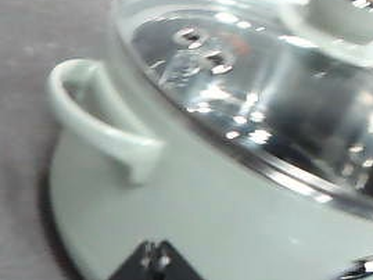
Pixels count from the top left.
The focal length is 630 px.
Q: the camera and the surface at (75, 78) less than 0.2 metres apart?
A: no
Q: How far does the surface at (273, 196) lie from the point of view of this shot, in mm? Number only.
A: 264
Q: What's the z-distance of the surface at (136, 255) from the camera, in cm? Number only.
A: 12.3
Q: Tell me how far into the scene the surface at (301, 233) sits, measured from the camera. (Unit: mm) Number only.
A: 269
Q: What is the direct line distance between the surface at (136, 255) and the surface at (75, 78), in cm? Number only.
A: 20.6
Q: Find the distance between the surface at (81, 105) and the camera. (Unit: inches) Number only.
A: 12.8
